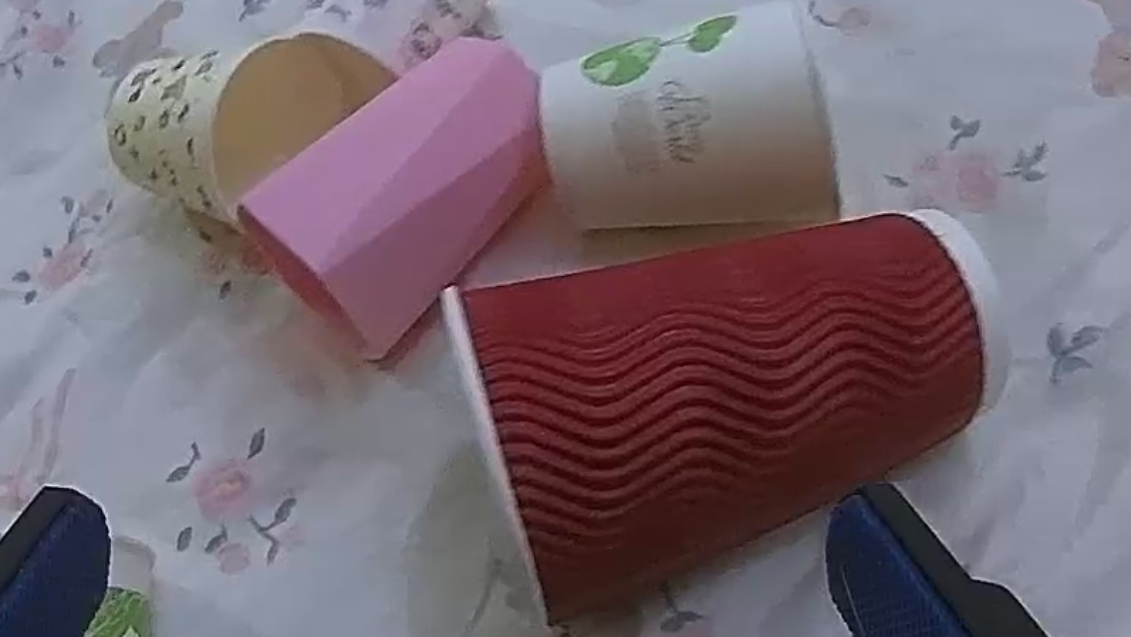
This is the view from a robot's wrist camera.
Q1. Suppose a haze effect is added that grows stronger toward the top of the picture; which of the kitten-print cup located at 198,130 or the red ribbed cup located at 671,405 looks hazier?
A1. The kitten-print cup

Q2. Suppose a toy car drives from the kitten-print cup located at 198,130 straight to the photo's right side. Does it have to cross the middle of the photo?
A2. Yes

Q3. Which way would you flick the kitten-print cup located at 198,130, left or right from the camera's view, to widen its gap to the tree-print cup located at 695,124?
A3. Left

